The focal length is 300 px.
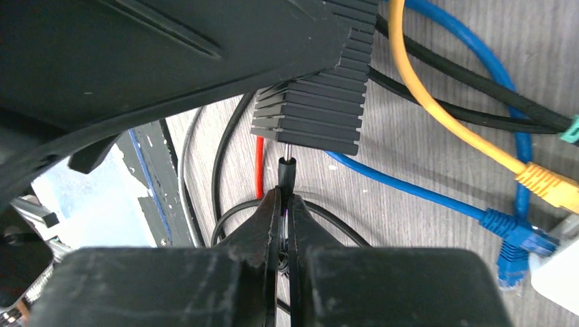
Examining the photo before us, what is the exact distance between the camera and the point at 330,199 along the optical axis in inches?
9.39

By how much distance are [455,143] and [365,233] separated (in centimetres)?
9.7

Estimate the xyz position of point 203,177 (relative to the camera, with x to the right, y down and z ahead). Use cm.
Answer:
(-9.5, 1.4, 31.8)

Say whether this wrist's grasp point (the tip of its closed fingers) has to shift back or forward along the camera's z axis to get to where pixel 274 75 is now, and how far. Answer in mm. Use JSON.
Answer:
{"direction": "back", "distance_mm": 70}

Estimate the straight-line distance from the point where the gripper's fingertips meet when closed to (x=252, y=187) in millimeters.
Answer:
138

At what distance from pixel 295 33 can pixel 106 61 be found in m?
0.047

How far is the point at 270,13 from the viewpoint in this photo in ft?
0.250

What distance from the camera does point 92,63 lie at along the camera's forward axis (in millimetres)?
67

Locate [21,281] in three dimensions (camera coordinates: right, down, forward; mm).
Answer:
(-116, 51, 126)

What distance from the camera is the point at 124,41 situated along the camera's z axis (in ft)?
0.224

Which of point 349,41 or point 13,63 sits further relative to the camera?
point 349,41

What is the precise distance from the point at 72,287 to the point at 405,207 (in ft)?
0.669

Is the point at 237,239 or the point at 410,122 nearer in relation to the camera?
the point at 237,239

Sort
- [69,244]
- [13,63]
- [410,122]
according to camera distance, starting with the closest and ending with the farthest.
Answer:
[13,63], [410,122], [69,244]

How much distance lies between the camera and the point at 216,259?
0.111 ft

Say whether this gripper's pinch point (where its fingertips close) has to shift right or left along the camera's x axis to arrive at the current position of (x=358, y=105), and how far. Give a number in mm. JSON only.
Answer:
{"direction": "right", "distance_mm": 25}

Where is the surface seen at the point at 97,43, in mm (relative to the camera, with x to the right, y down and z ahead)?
(-44, -28, 67)

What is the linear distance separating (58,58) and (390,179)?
6.59 inches

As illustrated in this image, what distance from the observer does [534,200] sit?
16.3 cm

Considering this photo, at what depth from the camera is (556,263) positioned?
0.485ft

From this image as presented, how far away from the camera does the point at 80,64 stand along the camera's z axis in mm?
67

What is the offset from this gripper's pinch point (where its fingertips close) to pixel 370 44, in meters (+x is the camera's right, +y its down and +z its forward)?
(0.028, -0.055, -0.056)

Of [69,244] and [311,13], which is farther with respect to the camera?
[69,244]

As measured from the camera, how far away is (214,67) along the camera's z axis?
0.247ft

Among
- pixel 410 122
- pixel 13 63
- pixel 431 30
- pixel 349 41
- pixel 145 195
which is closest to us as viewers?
pixel 13 63

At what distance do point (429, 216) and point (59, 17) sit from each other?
0.687 ft

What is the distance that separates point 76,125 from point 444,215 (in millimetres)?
201
